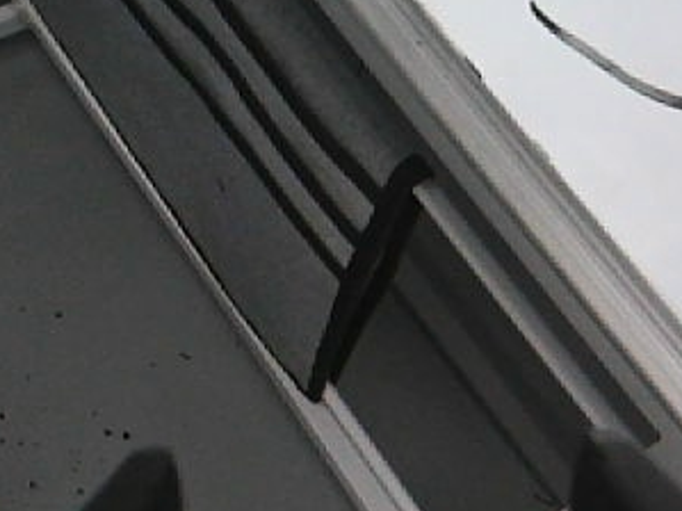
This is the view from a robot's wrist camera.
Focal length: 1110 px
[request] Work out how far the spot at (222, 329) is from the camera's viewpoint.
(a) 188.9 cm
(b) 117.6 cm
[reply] b
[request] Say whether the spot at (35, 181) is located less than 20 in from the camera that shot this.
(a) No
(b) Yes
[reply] a
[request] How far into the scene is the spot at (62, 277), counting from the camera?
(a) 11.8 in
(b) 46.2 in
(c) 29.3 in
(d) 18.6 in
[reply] b
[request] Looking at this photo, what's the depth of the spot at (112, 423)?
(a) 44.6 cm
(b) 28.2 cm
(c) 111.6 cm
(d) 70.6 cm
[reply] c
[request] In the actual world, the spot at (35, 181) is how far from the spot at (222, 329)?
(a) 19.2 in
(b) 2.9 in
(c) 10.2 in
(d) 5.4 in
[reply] c
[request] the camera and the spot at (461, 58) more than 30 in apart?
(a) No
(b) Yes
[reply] a
